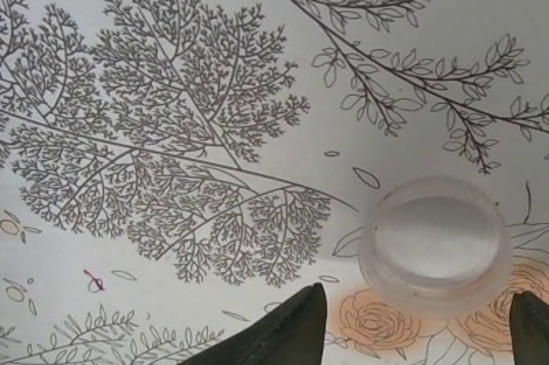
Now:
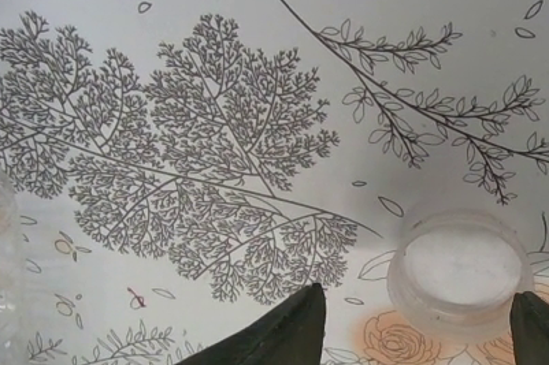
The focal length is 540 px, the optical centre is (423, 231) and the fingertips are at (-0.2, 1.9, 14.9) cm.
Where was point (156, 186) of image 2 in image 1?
[110, 159]
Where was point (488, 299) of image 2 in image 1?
[466, 272]
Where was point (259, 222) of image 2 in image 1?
[225, 196]
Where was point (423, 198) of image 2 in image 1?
[401, 169]
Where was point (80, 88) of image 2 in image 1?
[17, 49]
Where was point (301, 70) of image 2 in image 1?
[266, 29]
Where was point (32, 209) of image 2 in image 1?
out of view
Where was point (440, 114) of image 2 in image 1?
[417, 77]
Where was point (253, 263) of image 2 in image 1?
[220, 241]
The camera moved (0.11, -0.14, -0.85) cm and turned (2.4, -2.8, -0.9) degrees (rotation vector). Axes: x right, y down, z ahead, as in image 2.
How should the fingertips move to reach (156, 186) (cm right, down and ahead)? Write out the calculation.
In image 1: (110, 159)
Lens distortion: small
With the camera's turn undone = (110, 159) rotated by (-2.4, 2.8, 0.9) degrees = (147, 179)
Shift in x = 147 − 156 = -9 px, too small to triangulate
Estimated depth ≈ 16.1 cm
Right of the camera = (x − centre x) × depth / focal length = (156 − 423) × 16.1 / 540 = -8.0 cm
Down from the camera = (y − centre y) × depth / focal length = (186 − 231) × 16.1 / 540 = -1.3 cm
Offset = (right, down, depth) − fingertips = (-8.0, -1.3, 16.1) − (-0.2, 1.9, 14.9) = (-7.8, -3.2, 1.2) cm
Would the fingertips close on that exact spot? no
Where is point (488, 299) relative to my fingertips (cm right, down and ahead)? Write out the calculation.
In image 1: (466, 272)
Lens distortion: small
With the camera's turn undone = (466, 272) rotated by (-2.4, 2.8, 0.9) degrees = (492, 296)
Shift in x = 492 − 488 = 4 px, too small to triangulate
Estimated depth ≈ 16.7 cm
Right of the camera = (x − centre x) × depth / focal length = (488 − 423) × 16.7 / 540 = 2.0 cm
Down from the camera = (y − centre y) × depth / focal length = (299 − 231) × 16.7 / 540 = 2.1 cm
Offset = (right, down, depth) − fingertips = (2.0, 2.1, 16.7) − (-0.2, 1.9, 14.9) = (2.2, 0.2, 1.8) cm
Would the fingertips close on that exact spot? maybe
